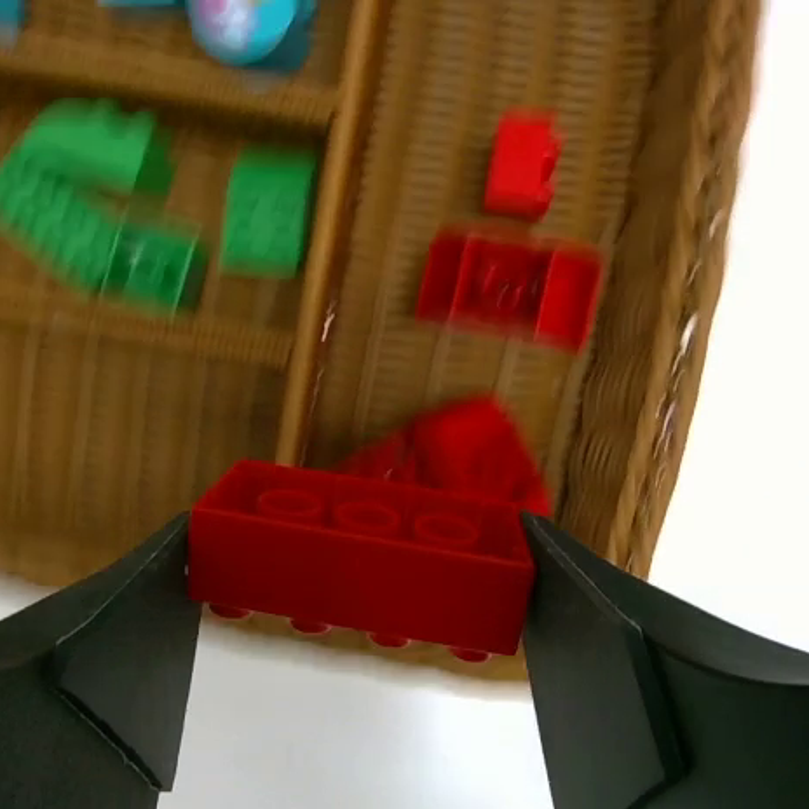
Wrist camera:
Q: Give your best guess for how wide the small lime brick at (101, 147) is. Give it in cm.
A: 3.1 cm
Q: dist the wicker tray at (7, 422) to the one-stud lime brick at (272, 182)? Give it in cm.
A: 15.7 cm
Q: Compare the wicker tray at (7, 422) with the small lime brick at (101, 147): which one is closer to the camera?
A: the small lime brick
